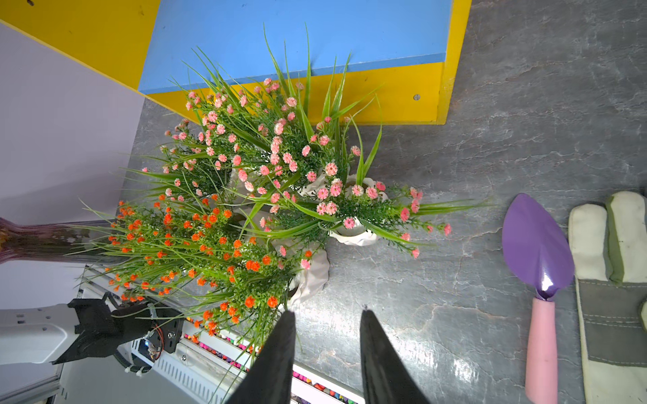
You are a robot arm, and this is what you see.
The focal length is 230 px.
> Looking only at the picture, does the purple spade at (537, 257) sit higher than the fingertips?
yes
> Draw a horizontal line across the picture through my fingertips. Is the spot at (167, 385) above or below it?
below
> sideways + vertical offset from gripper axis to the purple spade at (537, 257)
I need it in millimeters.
right: 231 millimeters, down: 79 millimeters
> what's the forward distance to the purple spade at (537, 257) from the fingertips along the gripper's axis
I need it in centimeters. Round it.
13 centimeters
